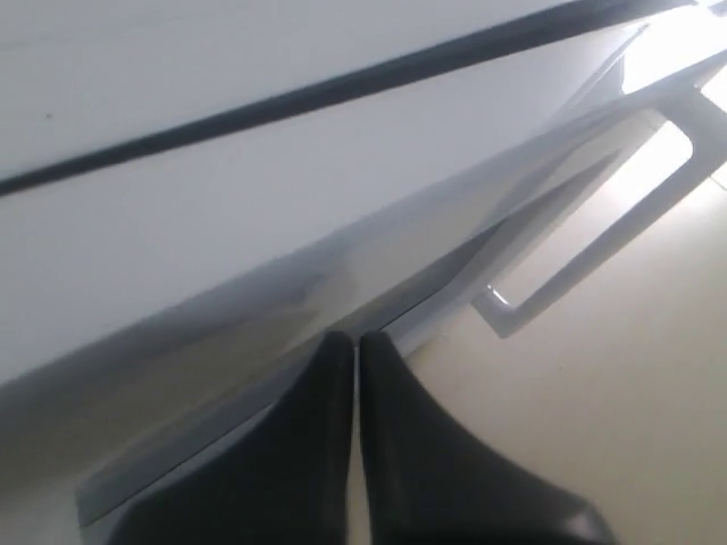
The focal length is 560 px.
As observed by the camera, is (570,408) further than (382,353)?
Yes

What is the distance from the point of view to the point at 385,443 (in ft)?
0.242

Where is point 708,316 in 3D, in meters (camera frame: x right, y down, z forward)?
(0.325, 0.065, 0.529)

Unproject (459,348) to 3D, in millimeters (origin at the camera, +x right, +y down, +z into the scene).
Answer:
(72, 74, 413)

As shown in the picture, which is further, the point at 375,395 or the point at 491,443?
the point at 491,443

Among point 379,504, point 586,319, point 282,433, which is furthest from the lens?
point 586,319

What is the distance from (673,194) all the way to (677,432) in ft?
0.843

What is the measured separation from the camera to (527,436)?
0.387 meters

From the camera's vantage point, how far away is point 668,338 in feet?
1.615

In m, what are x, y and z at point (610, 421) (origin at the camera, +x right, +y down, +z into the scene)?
(0.184, 0.129, 0.418)

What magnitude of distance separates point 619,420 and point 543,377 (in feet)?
0.210

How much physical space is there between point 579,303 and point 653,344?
0.233 feet

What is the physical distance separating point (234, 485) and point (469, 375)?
14.16 inches

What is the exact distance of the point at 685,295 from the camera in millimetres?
536

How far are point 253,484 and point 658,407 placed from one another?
0.463 meters

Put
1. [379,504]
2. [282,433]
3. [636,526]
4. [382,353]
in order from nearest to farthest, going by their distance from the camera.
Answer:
[379,504] → [282,433] → [382,353] → [636,526]

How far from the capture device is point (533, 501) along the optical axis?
55 millimetres

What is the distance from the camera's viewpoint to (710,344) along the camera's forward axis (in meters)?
0.506

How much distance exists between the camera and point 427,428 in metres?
0.075

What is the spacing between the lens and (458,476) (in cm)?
6.2

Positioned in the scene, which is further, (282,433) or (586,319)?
(586,319)

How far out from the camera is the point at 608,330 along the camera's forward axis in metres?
0.474

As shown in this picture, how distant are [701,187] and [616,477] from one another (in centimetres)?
42.4
